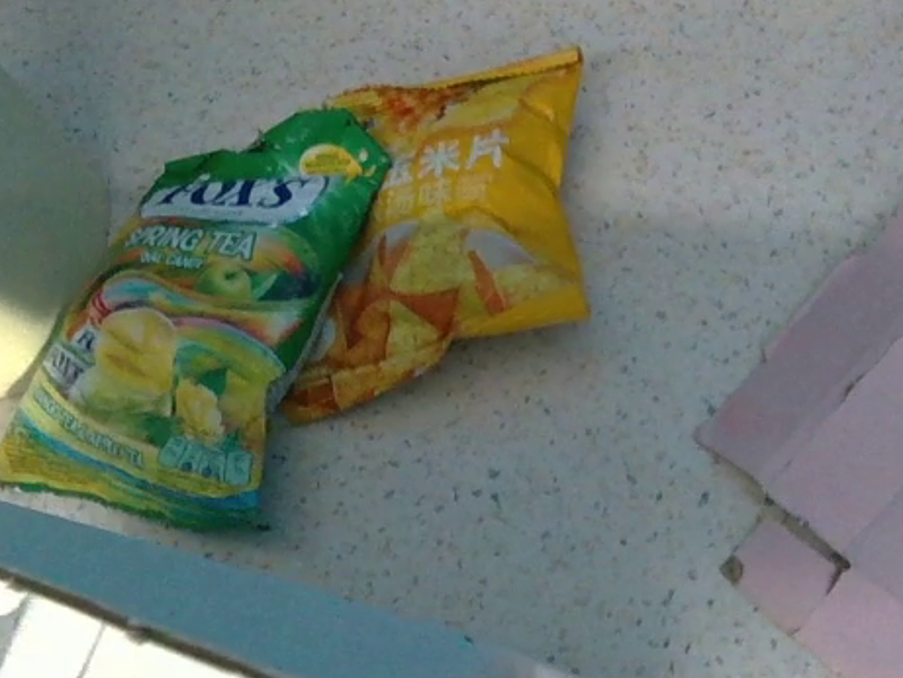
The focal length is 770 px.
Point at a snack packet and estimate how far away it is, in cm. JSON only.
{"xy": [169, 361], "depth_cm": 27.2}
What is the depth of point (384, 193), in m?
0.28
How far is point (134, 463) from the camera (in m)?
0.27
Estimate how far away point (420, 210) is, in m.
0.27
